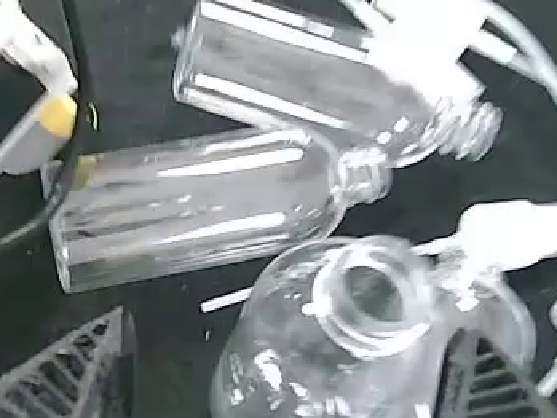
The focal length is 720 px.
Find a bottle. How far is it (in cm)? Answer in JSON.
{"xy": [241, 195], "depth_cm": 23.2}
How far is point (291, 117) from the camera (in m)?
0.237
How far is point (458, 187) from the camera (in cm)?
26.2
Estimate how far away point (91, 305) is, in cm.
23.5
